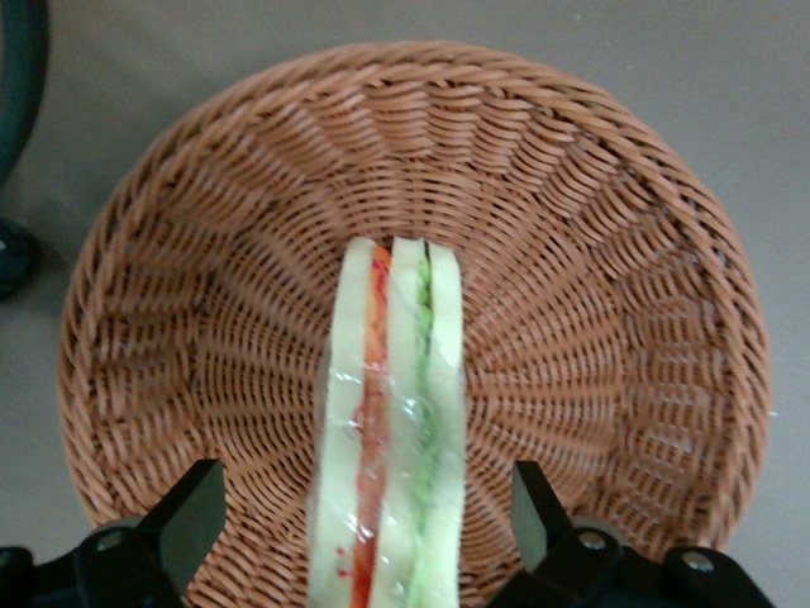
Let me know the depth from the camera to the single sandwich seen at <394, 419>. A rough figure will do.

7 inches

